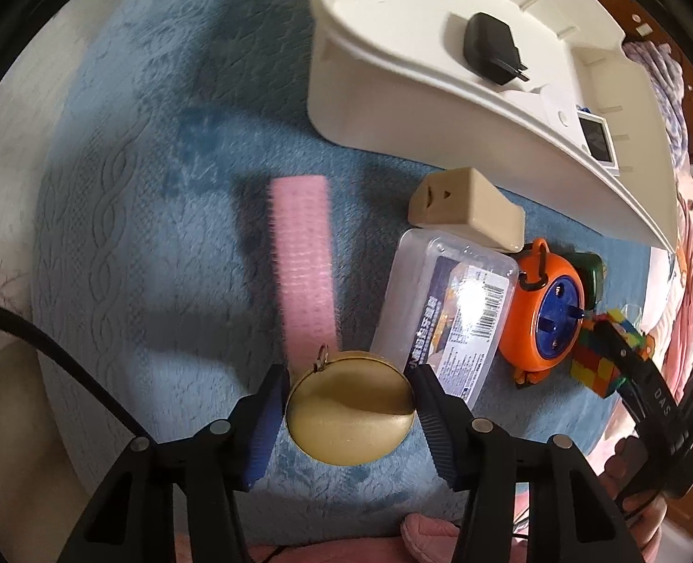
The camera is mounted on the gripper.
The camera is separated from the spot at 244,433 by 68 mm.
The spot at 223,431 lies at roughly 67 mm from the camera.
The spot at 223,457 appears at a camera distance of 59 mm.
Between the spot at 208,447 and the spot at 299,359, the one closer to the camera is the spot at 208,447.
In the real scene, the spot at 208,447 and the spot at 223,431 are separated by 8 mm, point to point.
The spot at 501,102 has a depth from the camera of 96 mm.
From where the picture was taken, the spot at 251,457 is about 61 mm away.
